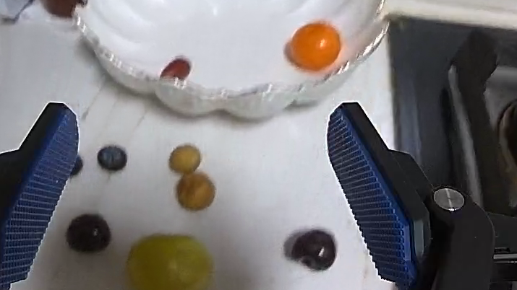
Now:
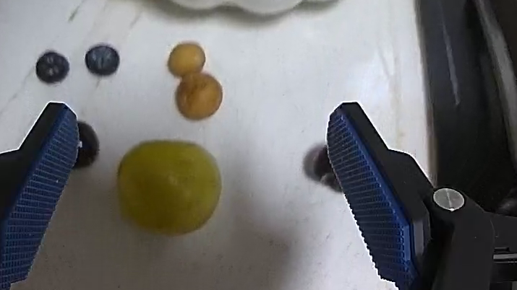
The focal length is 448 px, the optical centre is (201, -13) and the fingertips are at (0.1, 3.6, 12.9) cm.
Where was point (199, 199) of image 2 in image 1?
[194, 280]
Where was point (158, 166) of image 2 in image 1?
[160, 254]
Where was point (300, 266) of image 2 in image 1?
out of view
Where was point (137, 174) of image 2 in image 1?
[143, 260]
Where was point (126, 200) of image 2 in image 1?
[134, 283]
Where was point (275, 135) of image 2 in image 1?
[261, 222]
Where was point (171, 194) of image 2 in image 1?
[171, 276]
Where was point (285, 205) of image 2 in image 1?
[267, 280]
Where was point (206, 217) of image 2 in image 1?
out of view
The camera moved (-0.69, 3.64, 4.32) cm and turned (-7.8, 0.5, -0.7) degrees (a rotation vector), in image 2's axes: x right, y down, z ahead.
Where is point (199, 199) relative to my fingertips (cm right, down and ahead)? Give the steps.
Match in image 1: (194, 280)
Lens distortion: too large to triangulate
Depth ≈ 17.7 cm
Right of the camera ≈ -0.1 cm
Down from the camera ≈ 9.1 cm
Offset = (right, down, depth) - fingertips = (-0.1, 9.1, 17.7) - (0.1, 3.6, 12.9) = (-0.2, 5.5, 4.8) cm
If I closed now, would that point be between the fingertips? no
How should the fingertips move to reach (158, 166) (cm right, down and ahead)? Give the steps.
Match in image 1: (160, 254)
Lens distortion: too large to triangulate
Depth ≈ 18.1 cm
Right of the camera ≈ -1.9 cm
Down from the camera ≈ 7.7 cm
Offset = (right, down, depth) - fingertips = (-1.9, 7.7, 18.1) - (0.1, 3.6, 12.9) = (-2.0, 4.1, 5.2) cm
If I closed now, would that point be between the fingertips? no
